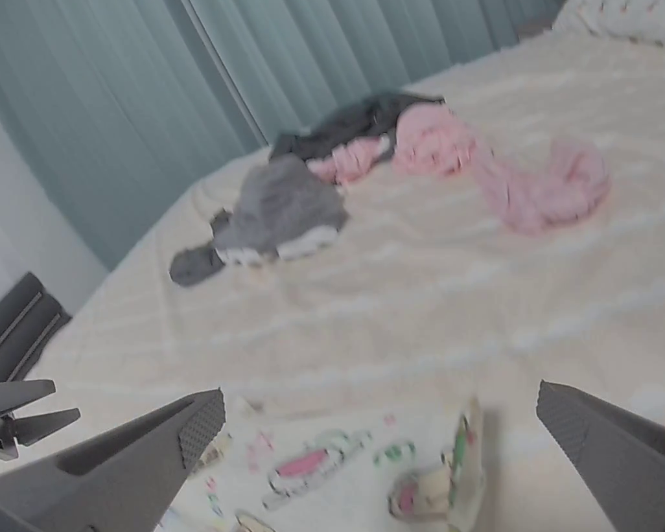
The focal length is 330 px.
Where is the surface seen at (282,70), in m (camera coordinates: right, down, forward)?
(-0.247, -0.880, 1.376)

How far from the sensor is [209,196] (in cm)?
108.5

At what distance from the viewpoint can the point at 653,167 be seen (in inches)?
9.82

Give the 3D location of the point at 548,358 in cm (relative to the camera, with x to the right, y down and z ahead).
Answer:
(14.7, 6.8, 20.2)

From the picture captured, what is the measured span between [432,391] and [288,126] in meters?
1.546

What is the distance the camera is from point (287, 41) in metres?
1.292

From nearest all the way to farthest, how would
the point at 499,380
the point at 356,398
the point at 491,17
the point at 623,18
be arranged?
the point at 499,380 → the point at 356,398 → the point at 623,18 → the point at 491,17

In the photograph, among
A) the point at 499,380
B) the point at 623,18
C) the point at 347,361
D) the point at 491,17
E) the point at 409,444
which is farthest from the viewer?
the point at 491,17

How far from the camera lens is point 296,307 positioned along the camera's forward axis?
38.9 centimetres

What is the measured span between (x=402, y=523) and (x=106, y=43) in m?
2.113

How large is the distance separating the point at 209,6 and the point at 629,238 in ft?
5.608

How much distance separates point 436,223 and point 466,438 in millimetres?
272

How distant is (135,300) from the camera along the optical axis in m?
0.690

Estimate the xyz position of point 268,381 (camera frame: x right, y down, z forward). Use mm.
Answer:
(-63, 113, 323)

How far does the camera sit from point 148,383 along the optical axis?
1.385 ft

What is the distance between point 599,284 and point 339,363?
228 millimetres

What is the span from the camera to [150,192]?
1.915 m

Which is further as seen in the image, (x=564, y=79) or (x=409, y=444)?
(x=564, y=79)

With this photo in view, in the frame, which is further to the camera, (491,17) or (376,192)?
(491,17)

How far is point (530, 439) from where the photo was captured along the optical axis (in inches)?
6.82

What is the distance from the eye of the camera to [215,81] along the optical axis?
143.7 cm

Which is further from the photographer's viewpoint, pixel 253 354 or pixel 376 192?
pixel 376 192

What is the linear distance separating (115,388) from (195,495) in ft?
1.144
